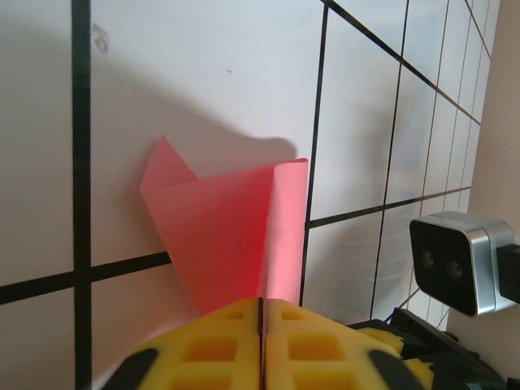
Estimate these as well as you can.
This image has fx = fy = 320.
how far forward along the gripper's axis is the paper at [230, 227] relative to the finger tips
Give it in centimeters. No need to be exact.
The remaining forward travel before the fingers are even with the paper at [230, 227] is 2 cm.
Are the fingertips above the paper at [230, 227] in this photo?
No.
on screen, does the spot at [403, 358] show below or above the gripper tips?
The spot at [403, 358] appears below the gripper tips in the 2D image.
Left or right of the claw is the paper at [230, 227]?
To line up with the paper at [230, 227], the gripper must shift left.
